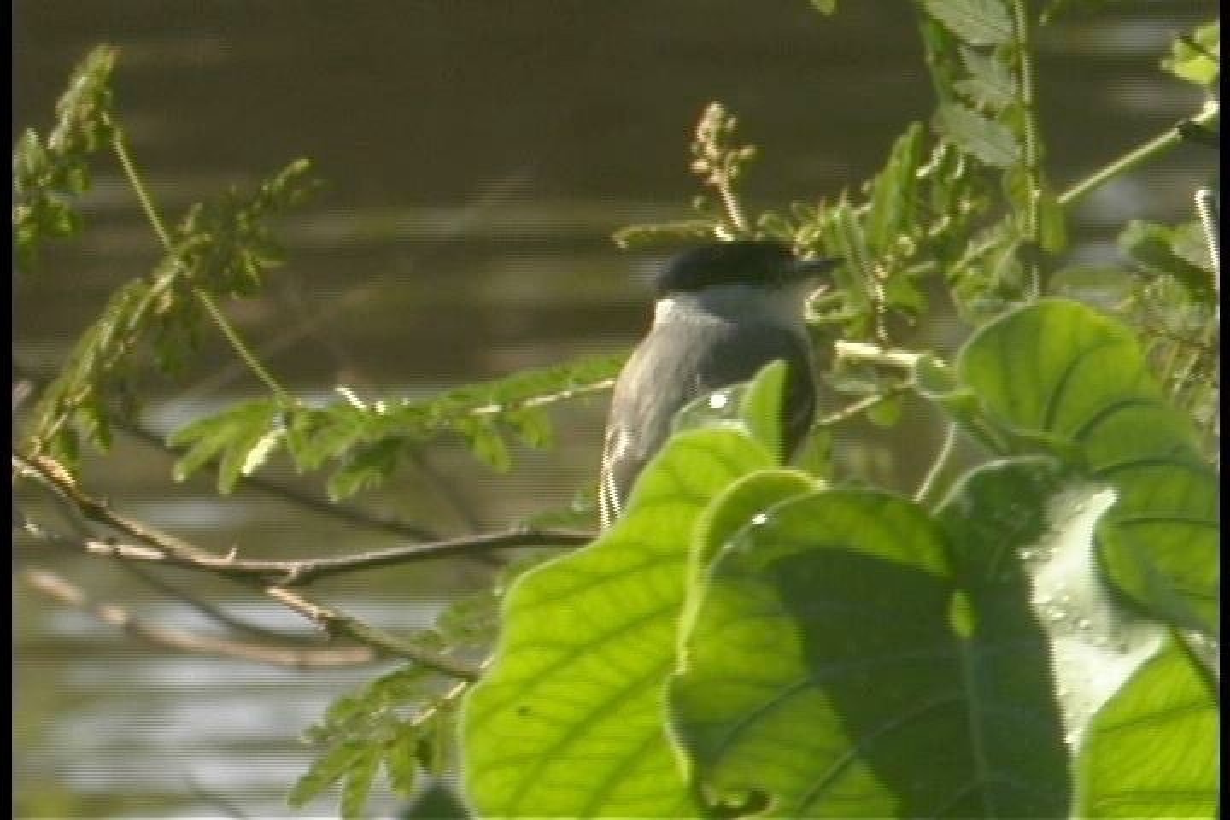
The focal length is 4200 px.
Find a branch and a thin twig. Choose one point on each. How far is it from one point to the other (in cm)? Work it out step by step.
Branch: pixel (333, 561), depth ≈ 87.8 cm
Thin twig: pixel (221, 566), depth ≈ 85.9 cm
Difference across the image ≈ 2.2 cm
Depth difference = 87.8 - 85.9 = 1.9 cm
Straight-line distance = √(difference across the image² + depth difference²) = √(2.2² + 1.9²) = 2.9 cm
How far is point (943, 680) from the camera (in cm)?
54.4
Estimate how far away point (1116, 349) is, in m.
0.567
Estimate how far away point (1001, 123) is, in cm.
85.5
